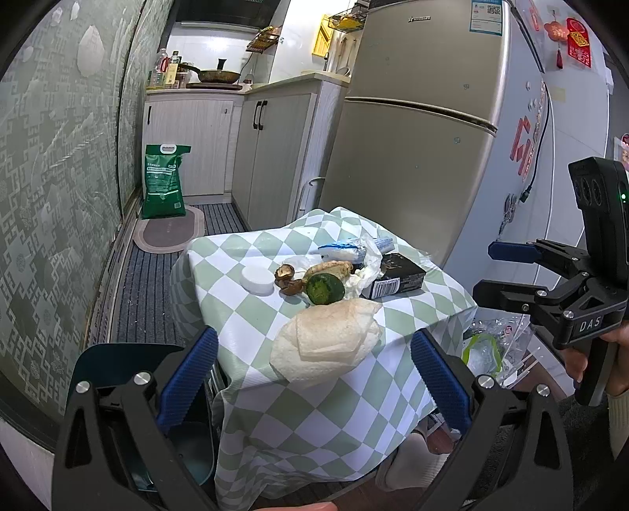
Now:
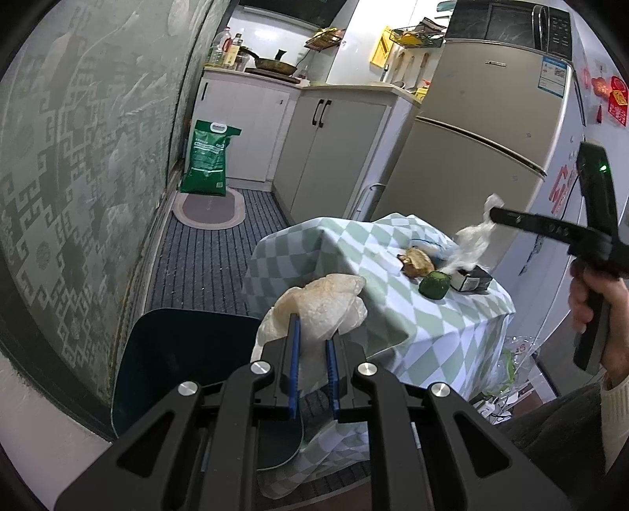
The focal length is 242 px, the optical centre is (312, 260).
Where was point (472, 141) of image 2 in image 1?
[405, 110]
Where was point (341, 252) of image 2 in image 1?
[195, 278]
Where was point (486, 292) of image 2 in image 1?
[419, 291]
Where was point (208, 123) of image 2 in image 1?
[158, 145]
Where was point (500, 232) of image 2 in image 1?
[451, 205]
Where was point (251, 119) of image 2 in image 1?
[199, 133]
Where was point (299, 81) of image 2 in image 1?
[241, 86]
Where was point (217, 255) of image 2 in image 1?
hidden
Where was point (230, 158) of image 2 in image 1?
[185, 176]
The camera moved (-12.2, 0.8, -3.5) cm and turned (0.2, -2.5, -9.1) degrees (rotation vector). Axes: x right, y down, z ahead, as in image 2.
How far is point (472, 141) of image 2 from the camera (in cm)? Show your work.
In image 1: (405, 110)
Lens distortion: too large to triangulate
Depth by eye ≈ 40.3 cm
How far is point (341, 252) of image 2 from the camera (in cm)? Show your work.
In image 1: (195, 278)
Lens distortion: too large to triangulate
Depth by eye ≈ 23.0 cm
